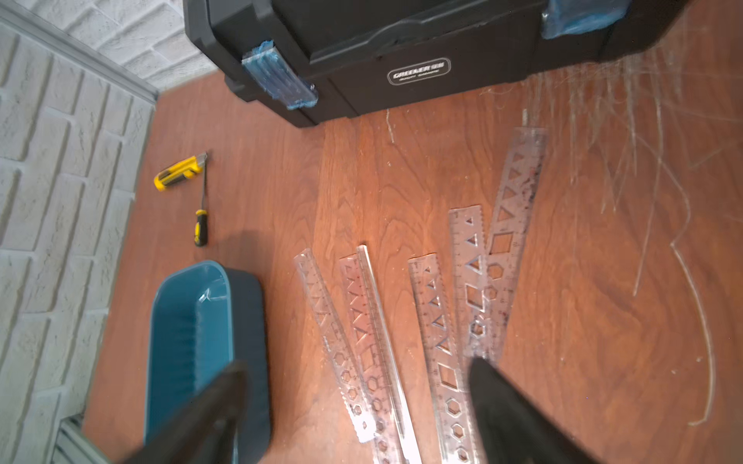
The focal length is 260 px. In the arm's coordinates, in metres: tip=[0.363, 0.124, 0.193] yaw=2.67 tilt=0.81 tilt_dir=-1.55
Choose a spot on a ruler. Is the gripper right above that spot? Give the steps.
Ruler: pixel (452, 414)
Spot straight below the gripper: (447, 328)
Gap right in the picture ≈ 0.000 m
Gap up in the picture ≈ -0.071 m
Picture right, in the arm's axes = (cos(yaw), sin(yaw)) = (cos(2.67), sin(2.67)) = (-0.891, 0.454)
Picture up, in the arm's axes = (-sin(yaw), cos(yaw)) = (-0.454, -0.891)
Move = gap right · picture right + gap up · picture up = 0.000 · (-0.891, 0.454) + (-0.071) · (-0.454, -0.891) = (0.032, 0.063) m
New position = tip + move = (0.363, 0.124) + (0.032, 0.063) = (0.395, 0.187) m
Distance to move = √(0.032² + 0.063²) = 0.071 m
Lined up (within 0.02 m)? 0.071 ≥ 0.02, so no
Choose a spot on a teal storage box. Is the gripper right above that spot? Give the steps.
Teal storage box: pixel (207, 329)
Spot straight below the gripper: (447, 328)
Gap right in the picture ≈ -0.359 m
Gap up in the picture ≈ -0.021 m
Picture right, in the arm's axes = (cos(yaw), sin(yaw)) = (cos(2.67), sin(2.67)) = (-0.891, 0.454)
Picture up, in the arm's axes = (-sin(yaw), cos(yaw)) = (-0.454, -0.891)
Move = gap right · picture right + gap up · picture up = -0.359 · (-0.891, 0.454) + (-0.021) · (-0.454, -0.891) = (0.329, -0.144) m
New position = tip + move = (0.363, 0.124) + (0.329, -0.144) = (0.692, -0.020) m
Distance to move = √(0.329² + (-0.144)²) = 0.359 m
Lined up (within 0.02 m)? 0.359 ≥ 0.02, so no
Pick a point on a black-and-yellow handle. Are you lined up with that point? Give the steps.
Black-and-yellow handle: pixel (202, 231)
Spot straight below the gripper: (447, 328)
Gap right in the picture ≈ -0.390 m
Gap up in the picture ≈ 0.126 m
Picture right, in the arm's axes = (cos(yaw), sin(yaw)) = (cos(2.67), sin(2.67)) = (-0.891, 0.454)
Picture up, in the arm's axes = (-sin(yaw), cos(yaw)) = (-0.454, -0.891)
Move = gap right · picture right + gap up · picture up = -0.390 · (-0.891, 0.454) + 0.126 · (-0.454, -0.891) = (0.290, -0.289) m
New position = tip + move = (0.363, 0.124) + (0.290, -0.289) = (0.653, -0.165) m
Distance to move = √(0.290² + (-0.289)²) = 0.409 m
Lined up (within 0.02 m)? 0.409 ≥ 0.02, so no
